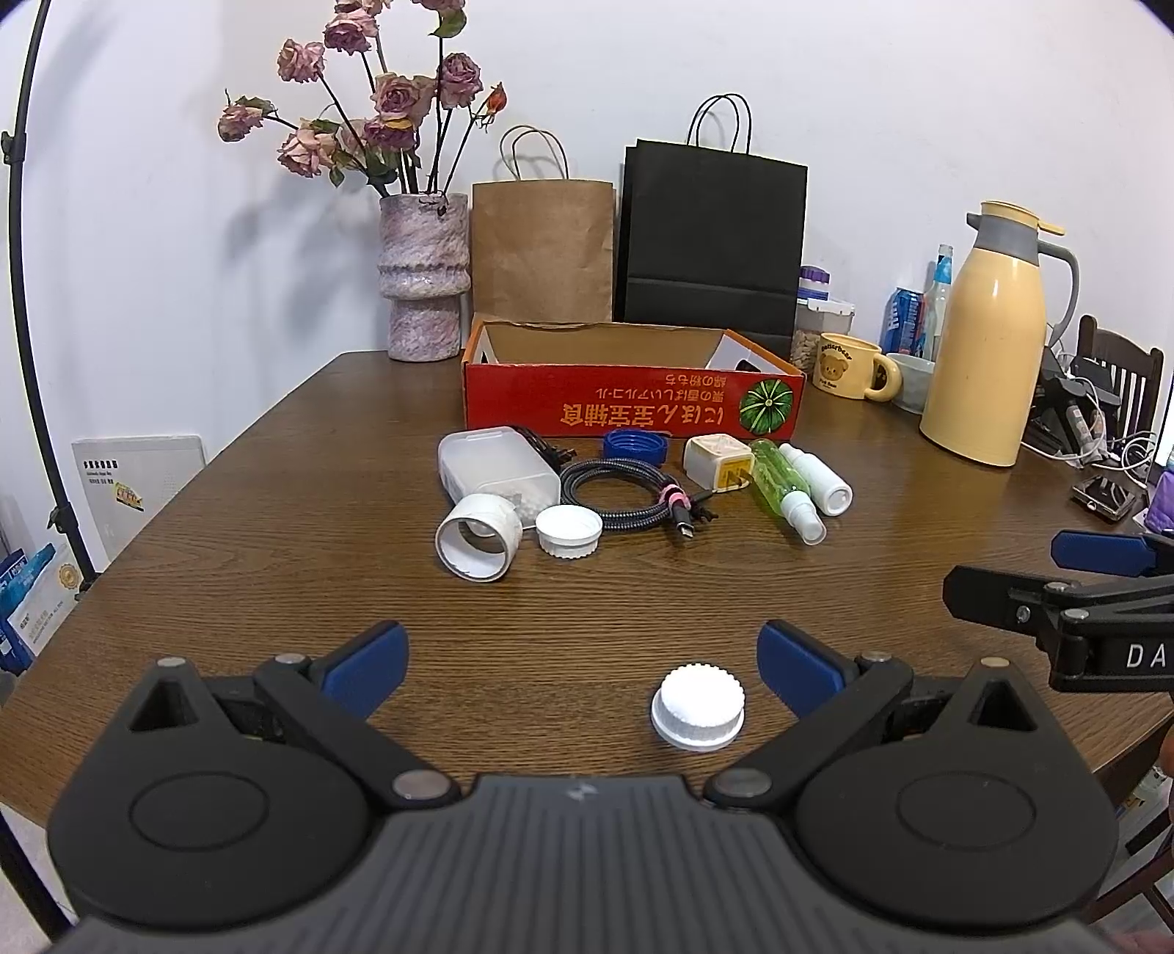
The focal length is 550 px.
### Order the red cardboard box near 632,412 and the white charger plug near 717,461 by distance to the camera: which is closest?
The white charger plug.

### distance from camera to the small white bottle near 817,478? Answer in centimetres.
41 cm.

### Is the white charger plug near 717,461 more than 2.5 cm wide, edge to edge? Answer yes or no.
Yes.

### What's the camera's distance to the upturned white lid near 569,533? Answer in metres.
0.33 m.

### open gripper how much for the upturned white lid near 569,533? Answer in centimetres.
4 cm.

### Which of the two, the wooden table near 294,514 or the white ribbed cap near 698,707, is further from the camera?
The wooden table.

